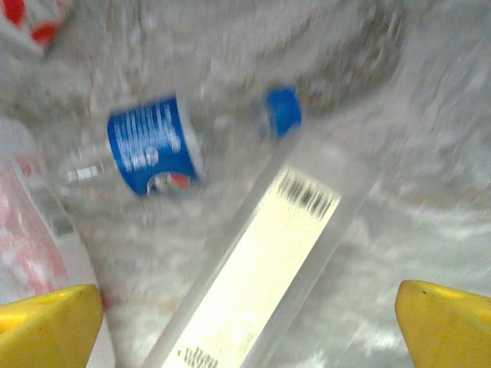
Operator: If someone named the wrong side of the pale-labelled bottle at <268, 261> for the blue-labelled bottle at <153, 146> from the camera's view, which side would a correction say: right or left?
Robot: Left.
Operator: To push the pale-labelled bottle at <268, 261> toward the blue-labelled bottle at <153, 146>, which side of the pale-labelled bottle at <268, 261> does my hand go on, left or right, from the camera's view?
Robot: Right.
